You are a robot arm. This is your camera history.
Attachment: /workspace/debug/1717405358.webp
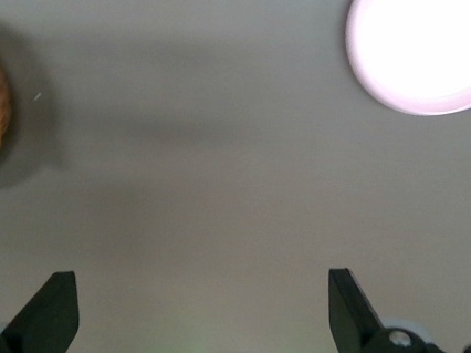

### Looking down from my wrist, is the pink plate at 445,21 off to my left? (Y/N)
N

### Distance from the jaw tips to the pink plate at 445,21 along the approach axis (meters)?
about 0.335 meters

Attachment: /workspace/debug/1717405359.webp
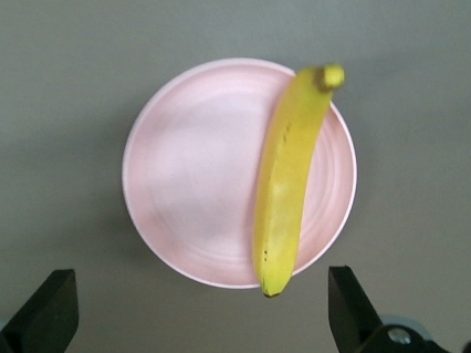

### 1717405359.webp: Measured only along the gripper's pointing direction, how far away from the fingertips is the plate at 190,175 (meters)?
about 0.215 meters

